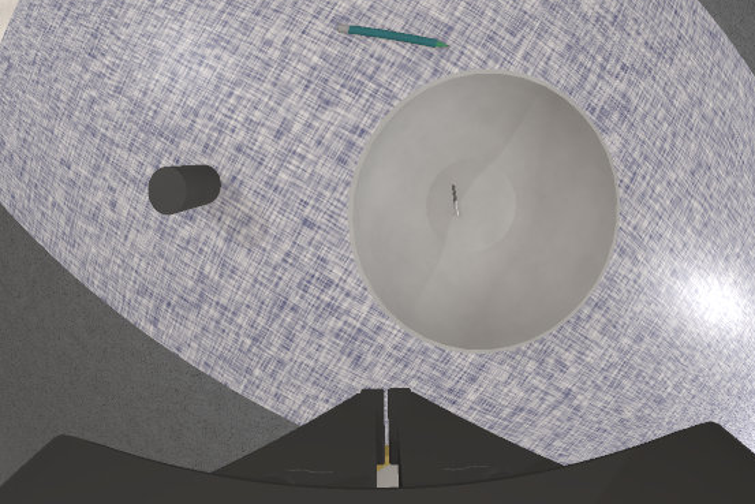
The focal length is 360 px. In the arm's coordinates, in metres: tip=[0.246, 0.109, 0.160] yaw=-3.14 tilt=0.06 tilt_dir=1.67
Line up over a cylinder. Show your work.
Cylinder: at (183, 187)
Going straight down, the gripper lands at: (381, 256)
Error right in the image ~ -0.135 m
Error up in the image ~ 0.056 m
Image right, in the arm's axes = (cos(yaw), sin(yaw)) = (cos(-3.14), sin(-3.14)) = (-1.000, -0.002)
Image up, in the arm's axes = (-sin(yaw), cos(yaw)) = (0.002, -1.000)
Move = error right * image right + error up * image up = -0.135 * (-1.000, -0.002) + 0.056 * (0.002, -1.000) = (0.135, -0.056) m
New position = tip + move = (0.246, 0.109) + (0.135, -0.056) = (0.381, 0.053) m
Distance to move = sqrt(0.135**2 + (-0.056)**2) = 0.146 m
Already lined up (within 0.02 m)? 0.146 >= 0.02, so no
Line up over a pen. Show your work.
Pen: at (391, 36)
Going straight down, the gripper lands at: (381, 256)
Error right in the image ~ 0.011 m
Error up in the image ~ 0.167 m
Image right, in the arm's axes = (cos(yaw), sin(yaw)) = (cos(-3.14), sin(-3.14)) = (-1.000, -0.002)
Image up, in the arm's axes = (-sin(yaw), cos(yaw)) = (0.002, -1.000)
Move = error right * image right + error up * image up = 0.011 * (-1.000, -0.002) + 0.167 * (0.002, -1.000) = (-0.011, -0.167) m
New position = tip + move = (0.246, 0.109) + (-0.011, -0.167) = (0.235, -0.058) m
Distance to move = sqrt((-0.011)**2 + (-0.167)**2) = 0.167 m
Already lined up (within 0.02 m)? 0.167 >= 0.02, so no
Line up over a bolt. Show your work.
Bolt: at (455, 201)
Going straight down, the gripper lands at: (381, 256)
Error right in the image ~ 0.059 m
Error up in the image ~ 0.035 m
Image right, in the arm's axes = (cos(yaw), sin(yaw)) = (cos(-3.14), sin(-3.14)) = (-1.000, -0.002)
Image up, in the arm's axes = (-sin(yaw), cos(yaw)) = (0.002, -1.000)
Move = error right * image right + error up * image up = 0.059 * (-1.000, -0.002) + 0.035 * (0.002, -1.000) = (-0.059, -0.035) m
New position = tip + move = (0.246, 0.109) + (-0.059, -0.035) = (0.187, 0.074) m
Distance to move = sqrt((-0.059)**2 + (-0.035)**2) = 0.069 m
Already lined up (within 0.02 m)? 0.069 >= 0.02, so no
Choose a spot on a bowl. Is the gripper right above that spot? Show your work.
Bowl: at (507, 206)
Going straight down, the gripper lands at: (381, 256)
Error right in the image ~ 0.103 m
Error up in the image ~ 0.030 m
Image right, in the arm's axes = (cos(yaw), sin(yaw)) = (cos(-3.14), sin(-3.14)) = (-1.000, -0.002)
Image up, in the arm's axes = (-sin(yaw), cos(yaw)) = (0.002, -1.000)
Move = error right * image right + error up * image up = 0.103 * (-1.000, -0.002) + 0.030 * (0.002, -1.000) = (-0.103, -0.030) m
New position = tip + move = (0.246, 0.109) + (-0.103, -0.030) = (0.143, 0.079) m
Distance to move = sqrt((-0.103)**2 + (-0.030)**2) = 0.107 m
Lined up (within 0.02 m)? 0.107 >= 0.02, so no
